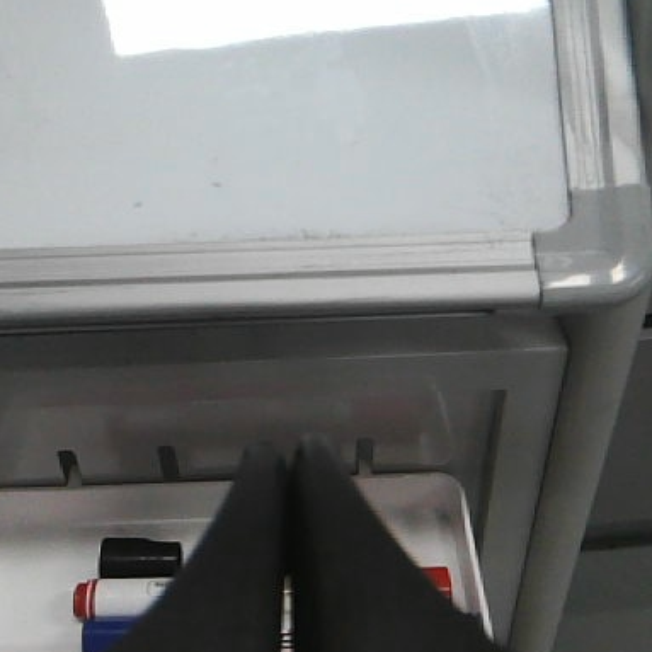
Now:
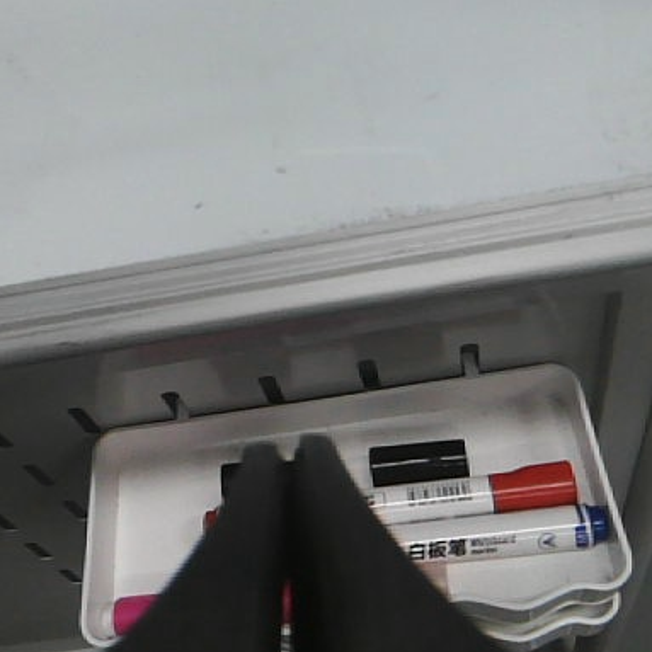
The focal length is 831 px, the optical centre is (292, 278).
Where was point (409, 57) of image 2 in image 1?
[338, 109]
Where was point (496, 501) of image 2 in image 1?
hidden
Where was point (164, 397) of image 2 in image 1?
[60, 456]
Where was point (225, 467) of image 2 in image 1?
[107, 542]
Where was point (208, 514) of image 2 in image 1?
[80, 588]
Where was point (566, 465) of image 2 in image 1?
[444, 572]
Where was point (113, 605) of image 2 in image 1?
out of view
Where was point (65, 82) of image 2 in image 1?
[40, 85]
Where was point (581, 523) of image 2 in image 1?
hidden
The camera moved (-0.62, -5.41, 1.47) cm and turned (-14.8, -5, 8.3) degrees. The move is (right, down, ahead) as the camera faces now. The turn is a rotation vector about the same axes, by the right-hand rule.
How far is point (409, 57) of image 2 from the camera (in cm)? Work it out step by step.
Match in image 1: (338, 109)
Lens distortion: small
Corrected for the turn = (338, 109) rotated by (14.8, 5, -8.3) degrees = (375, -146)
Shift in y = -146 − 57 = -203 px
Pixels from centre = -146 − 278 = -424 px
Depth = (focal length × move down − pixels from centre × move ahead) ÷ shift = (831 × (-5.41) − (-424) × 1.47) ÷ (-203) = (-4495.71 − (-623.28)) ÷ (-203) = -3872.43 ÷ (-203) = 19.1 cm
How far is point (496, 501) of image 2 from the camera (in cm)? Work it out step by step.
Match in image 1: hidden, so can't triangulate
Depth by eye ≈ 31.3 cm
